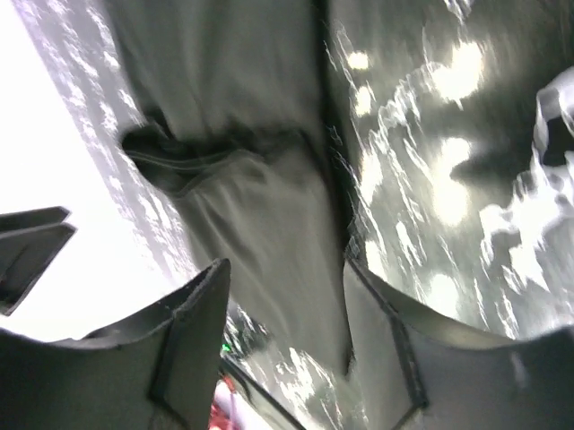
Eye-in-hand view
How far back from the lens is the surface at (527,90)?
115 millimetres
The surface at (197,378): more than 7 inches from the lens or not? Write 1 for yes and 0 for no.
0
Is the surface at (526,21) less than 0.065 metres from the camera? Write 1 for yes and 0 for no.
0
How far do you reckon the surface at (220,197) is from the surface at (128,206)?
398 millimetres
